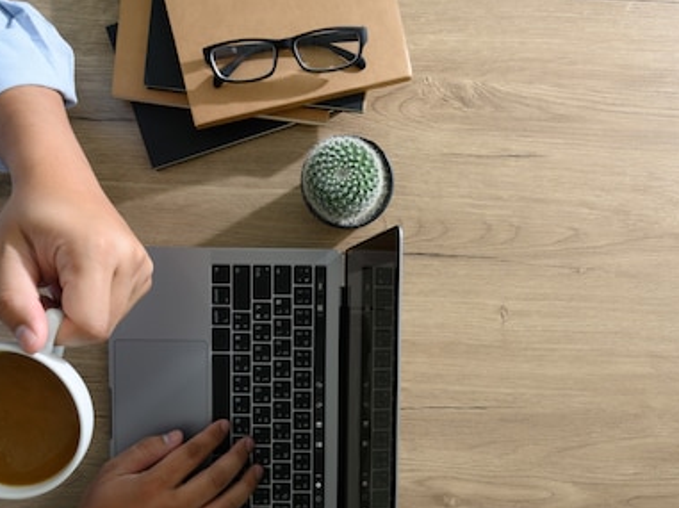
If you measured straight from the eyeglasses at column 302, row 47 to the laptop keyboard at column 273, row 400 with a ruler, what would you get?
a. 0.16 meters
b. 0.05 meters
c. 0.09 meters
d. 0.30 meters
d
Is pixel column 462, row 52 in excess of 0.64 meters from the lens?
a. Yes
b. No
a
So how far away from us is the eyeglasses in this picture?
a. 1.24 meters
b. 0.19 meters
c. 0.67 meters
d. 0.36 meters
a
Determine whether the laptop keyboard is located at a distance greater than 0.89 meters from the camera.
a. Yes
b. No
a
